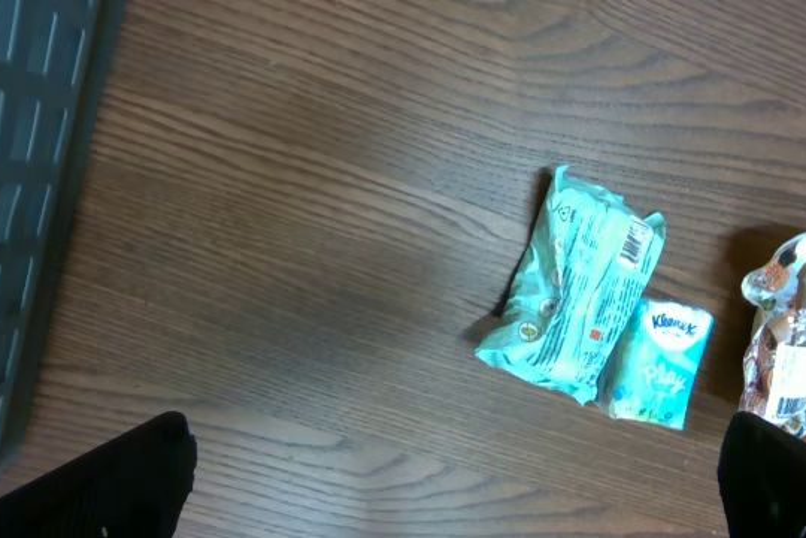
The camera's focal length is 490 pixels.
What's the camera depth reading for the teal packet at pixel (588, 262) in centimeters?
27.4 centimetres

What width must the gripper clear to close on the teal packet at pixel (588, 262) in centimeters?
6.9 centimetres

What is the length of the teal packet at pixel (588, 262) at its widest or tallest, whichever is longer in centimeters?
11.8 centimetres

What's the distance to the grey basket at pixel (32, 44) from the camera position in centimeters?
18.7 centimetres

